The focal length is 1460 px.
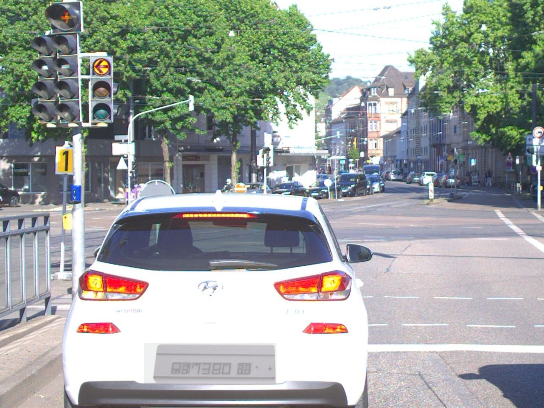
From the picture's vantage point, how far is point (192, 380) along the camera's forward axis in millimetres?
8006

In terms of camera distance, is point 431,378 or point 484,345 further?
point 484,345

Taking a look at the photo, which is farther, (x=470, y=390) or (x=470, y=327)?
(x=470, y=327)

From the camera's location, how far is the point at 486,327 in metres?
15.9

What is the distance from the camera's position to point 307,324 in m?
8.10

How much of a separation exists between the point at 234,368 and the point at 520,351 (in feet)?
19.8

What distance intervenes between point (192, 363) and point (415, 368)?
14.4 ft

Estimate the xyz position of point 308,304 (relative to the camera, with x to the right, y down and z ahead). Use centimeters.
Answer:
(20, 56, 819)

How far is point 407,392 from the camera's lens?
10829 mm

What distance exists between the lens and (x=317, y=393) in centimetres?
806

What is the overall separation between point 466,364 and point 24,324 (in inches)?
171

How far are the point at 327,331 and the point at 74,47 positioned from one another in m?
73.3

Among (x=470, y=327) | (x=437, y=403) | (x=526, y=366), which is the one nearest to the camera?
(x=437, y=403)

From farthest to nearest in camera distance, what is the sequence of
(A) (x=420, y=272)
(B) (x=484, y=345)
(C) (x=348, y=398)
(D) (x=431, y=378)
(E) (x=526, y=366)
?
1. (A) (x=420, y=272)
2. (B) (x=484, y=345)
3. (E) (x=526, y=366)
4. (D) (x=431, y=378)
5. (C) (x=348, y=398)

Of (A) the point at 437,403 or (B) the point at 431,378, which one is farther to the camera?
(B) the point at 431,378

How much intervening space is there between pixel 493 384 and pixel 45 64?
70.3 m

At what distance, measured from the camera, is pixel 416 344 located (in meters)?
14.0

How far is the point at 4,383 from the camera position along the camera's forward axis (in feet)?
33.4

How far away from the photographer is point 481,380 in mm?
11530

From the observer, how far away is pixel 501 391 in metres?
11.0

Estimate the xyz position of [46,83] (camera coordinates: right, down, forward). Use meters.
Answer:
(-12.24, -6.49, 79.63)

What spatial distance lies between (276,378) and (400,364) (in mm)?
4657

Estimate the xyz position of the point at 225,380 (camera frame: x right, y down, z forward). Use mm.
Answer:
(-260, 985, 8217)
